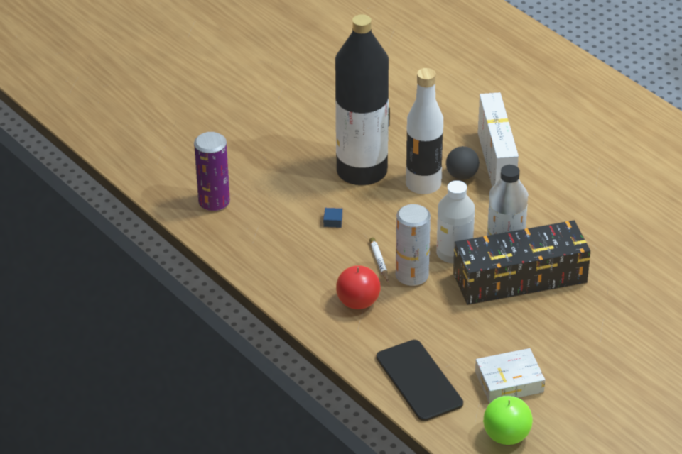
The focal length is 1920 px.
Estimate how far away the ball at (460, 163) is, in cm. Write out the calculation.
Physical size ≈ 5.5 cm
Opposite edges: (446, 163), (479, 163)
Size in the image = 479 - 446 = 33 px
Depth = focal length × physical size / size in the image = 1920 × 5.5 / 33 = 320.0 cm
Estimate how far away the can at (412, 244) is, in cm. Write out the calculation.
Physical size ≈ 5.2 cm
Opposite edges: (395, 244), (429, 245)
Size in the image = √((429 - 395)² + (245 - 244)²) = 34 px
Depth = focal length × physical size / size in the image = 1920 × 5.2 / 34 = 293.6 cm
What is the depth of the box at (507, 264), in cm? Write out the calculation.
Physical size ≈ 21.7 cm
Opposite edges: (454, 274), (589, 249)
Size in the image = √((589 - 454)² + (274 - 249)²) = 137 px
Depth = focal length × physical size / size in the image = 1920 × 21.7 / 137 = 304.1 cm
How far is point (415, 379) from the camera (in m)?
2.890
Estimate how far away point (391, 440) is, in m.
3.923
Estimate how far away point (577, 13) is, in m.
5.047
